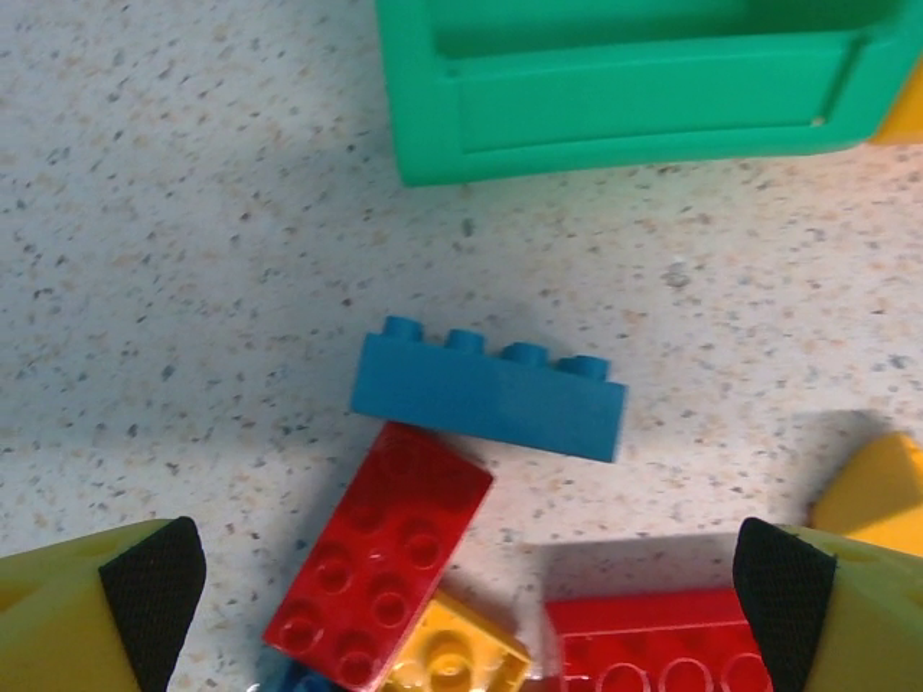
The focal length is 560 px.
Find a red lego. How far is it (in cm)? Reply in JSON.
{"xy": [356, 597], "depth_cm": 13.8}
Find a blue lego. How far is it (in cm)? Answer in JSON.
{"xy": [508, 397], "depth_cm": 13.2}
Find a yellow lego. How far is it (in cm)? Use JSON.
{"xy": [456, 652], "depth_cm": 14.7}
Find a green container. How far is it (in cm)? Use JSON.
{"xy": [508, 87], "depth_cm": 12.3}
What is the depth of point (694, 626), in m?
0.14
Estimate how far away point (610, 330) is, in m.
0.17
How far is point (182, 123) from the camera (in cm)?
16.2
